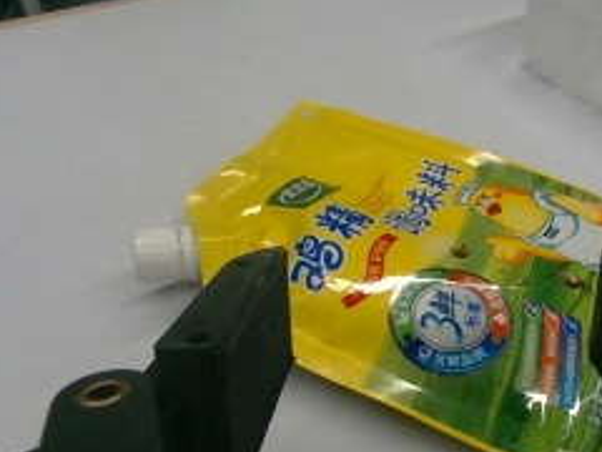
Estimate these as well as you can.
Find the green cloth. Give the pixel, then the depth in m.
I can't find the green cloth in this picture.

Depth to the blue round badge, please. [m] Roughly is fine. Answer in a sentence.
The blue round badge lies at roughly 0.18 metres from the camera.

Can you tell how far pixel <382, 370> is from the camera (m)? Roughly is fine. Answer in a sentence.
The camera depth at pixel <382, 370> is 0.18 metres.

